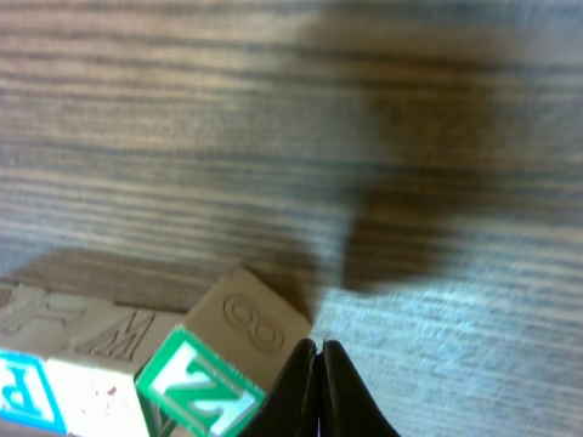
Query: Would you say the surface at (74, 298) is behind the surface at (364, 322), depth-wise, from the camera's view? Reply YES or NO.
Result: YES
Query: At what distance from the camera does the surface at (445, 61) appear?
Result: approx. 0.081 m
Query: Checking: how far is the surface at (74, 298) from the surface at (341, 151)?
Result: approx. 0.112 m
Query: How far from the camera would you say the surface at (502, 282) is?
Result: approx. 0.094 m
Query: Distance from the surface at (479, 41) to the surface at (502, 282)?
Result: approx. 0.057 m
